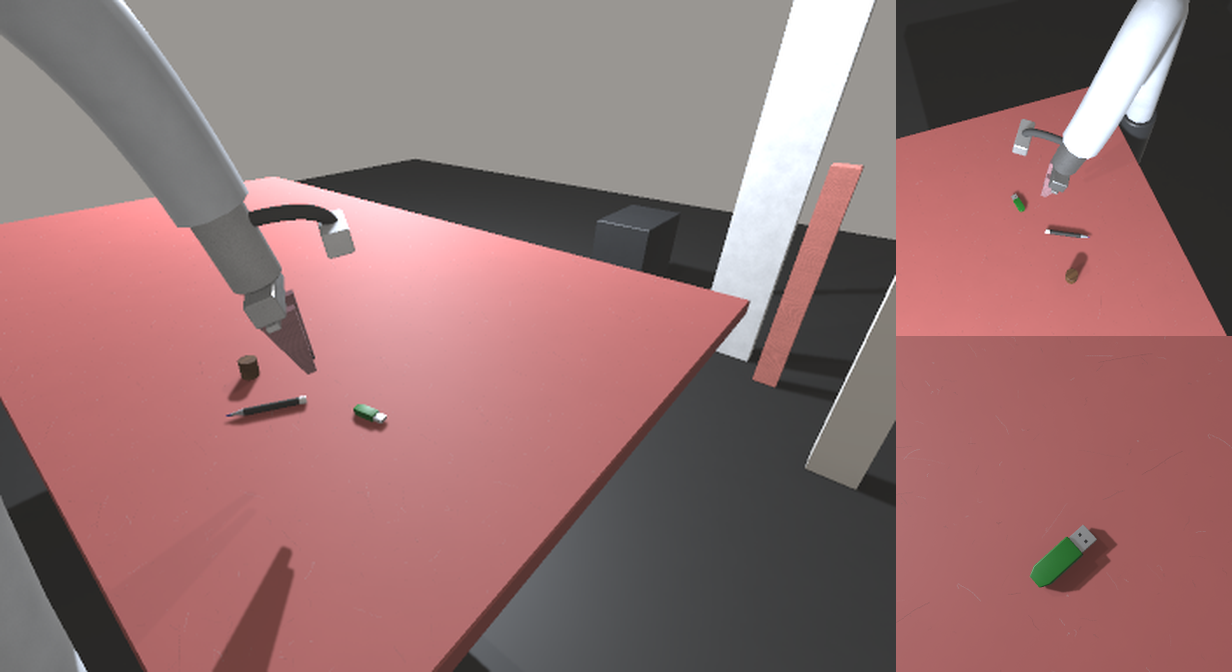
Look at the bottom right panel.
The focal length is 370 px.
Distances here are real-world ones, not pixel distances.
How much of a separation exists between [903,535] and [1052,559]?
0.318 ft

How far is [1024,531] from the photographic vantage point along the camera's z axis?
0.229 m

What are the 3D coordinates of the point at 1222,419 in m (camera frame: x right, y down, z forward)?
(0.101, -0.054, 0.232)

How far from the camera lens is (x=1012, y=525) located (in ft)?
0.756

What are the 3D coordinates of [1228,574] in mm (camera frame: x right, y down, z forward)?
(97, 42, 212)

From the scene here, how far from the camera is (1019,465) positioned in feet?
0.781

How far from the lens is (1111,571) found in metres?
0.219

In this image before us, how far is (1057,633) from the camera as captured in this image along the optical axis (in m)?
0.214

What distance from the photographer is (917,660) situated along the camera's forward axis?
21.9 cm

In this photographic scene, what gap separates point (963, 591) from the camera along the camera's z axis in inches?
8.84

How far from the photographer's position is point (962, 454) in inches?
9.58

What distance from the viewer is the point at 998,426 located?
0.245 m

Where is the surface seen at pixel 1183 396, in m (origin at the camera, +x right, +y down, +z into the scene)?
(0.077, -0.070, 0.237)
